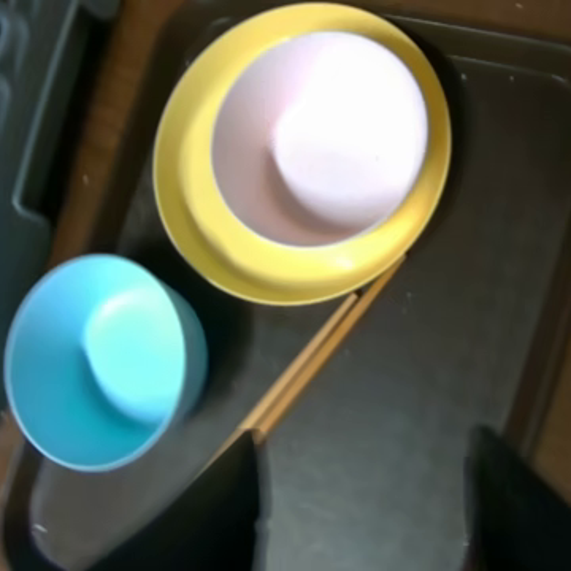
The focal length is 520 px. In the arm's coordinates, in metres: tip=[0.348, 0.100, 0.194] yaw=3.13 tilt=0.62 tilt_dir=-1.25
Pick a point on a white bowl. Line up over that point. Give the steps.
White bowl: pixel (321, 127)
Where the gripper would land: (439, 399)
Error right in the image ≈ -0.067 m
Error up in the image ≈ 0.162 m
Image right, in the arm's axes = (cos(yaw), sin(yaw)) = (cos(3.13), sin(3.13)) = (-1.000, 0.012)
Image up, in the arm's axes = (-sin(yaw), cos(yaw)) = (-0.012, -1.000)
Move = error right * image right + error up * image up = -0.067 * (-1.000, 0.012) + 0.162 * (-0.012, -1.000) = (0.065, -0.163) m
Goal = tip + move = (0.348, 0.100) + (0.065, -0.163) = (0.413, -0.063) m
Distance to move = sqrt(0.065^2 + (-0.163)^2) = 0.175 m
Lined up before the move (within 0.02 m)? 0.175 >= 0.02, so no
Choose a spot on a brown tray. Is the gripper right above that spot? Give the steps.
Brown tray: pixel (444, 365)
Where the gripper would land: (439, 399)
Error right in the image ≈ 0.004 m
Error up in the image ≈ 0.019 m
Image right, in the arm's axes = (cos(yaw), sin(yaw)) = (cos(3.13), sin(3.13)) = (-1.000, 0.012)
Image up, in the arm's axes = (-sin(yaw), cos(yaw)) = (-0.012, -1.000)
Move = error right * image right + error up * image up = 0.004 * (-1.000, 0.012) + 0.019 * (-0.012, -1.000) = (-0.004, -0.019) m
Goal = tip + move = (0.348, 0.100) + (-0.004, -0.019) = (0.344, 0.081) m
Distance to move = sqrt((-0.004)^2 + (-0.019)^2) = 0.019 m
Lined up (within 0.02 m)? 0.019 < 0.02, so yes
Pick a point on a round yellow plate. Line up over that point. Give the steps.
Round yellow plate: pixel (278, 275)
Where the gripper would land: (439, 399)
Error right in the image ≈ -0.095 m
Error up in the image ≈ 0.073 m
Image right, in the arm's axes = (cos(yaw), sin(yaw)) = (cos(3.13), sin(3.13)) = (-1.000, 0.012)
Image up, in the arm's axes = (-sin(yaw), cos(yaw)) = (-0.012, -1.000)
Move = error right * image right + error up * image up = -0.095 * (-1.000, 0.012) + 0.073 * (-0.012, -1.000) = (0.094, -0.074) m
Goal = tip + move = (0.348, 0.100) + (0.094, -0.074) = (0.442, 0.026) m
Distance to move = sqrt(0.094^2 + (-0.074)^2) = 0.120 m
Lined up before the move (within 0.02 m)? 0.120 >= 0.02, so no
